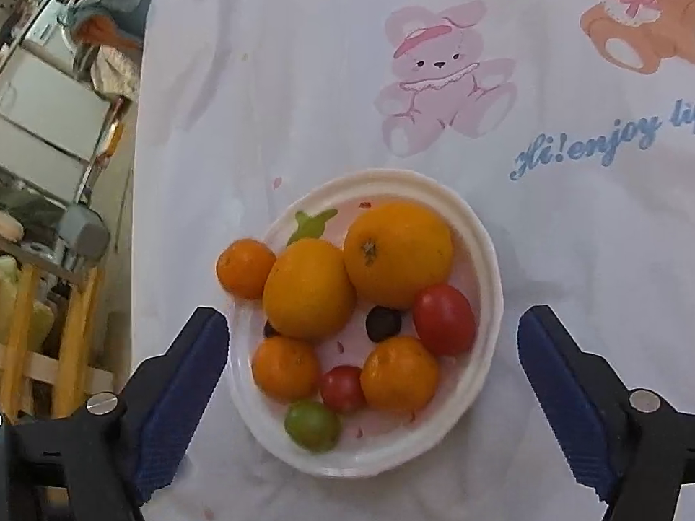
[request] How wide does the hand have to open to take the red tomato at (x=444, y=319)?
A: 62 millimeters
B: 44 millimeters
C: 31 millimeters
D: 87 millimeters
[reply] C
[request] Determine the distance from the plate at (x=376, y=442) to the green fruit at (x=316, y=429).
A: 34 millimeters
B: 6 millimeters
C: 10 millimeters
D: 19 millimeters
[reply] A
[request] Give me the range from the camera to the green fruit at (x=316, y=429).
A: 225 millimeters
B: 114 millimeters
[reply] A
